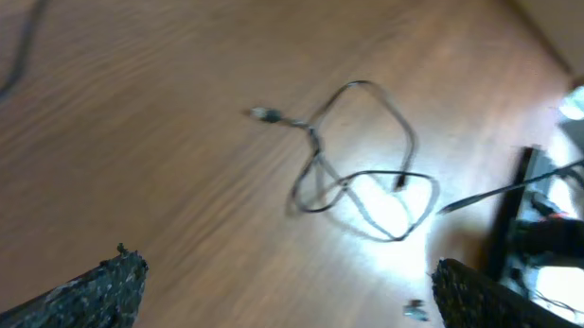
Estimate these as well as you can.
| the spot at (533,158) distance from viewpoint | 525 millimeters. |
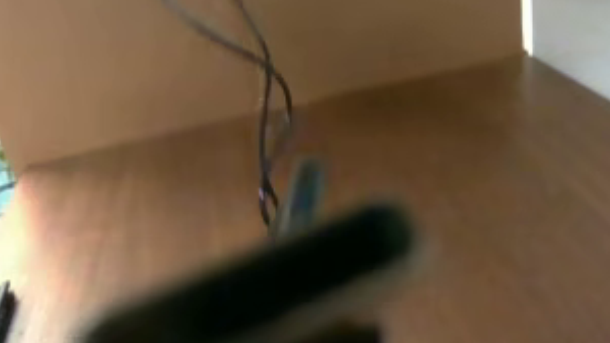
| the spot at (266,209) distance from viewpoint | 768 millimeters. |
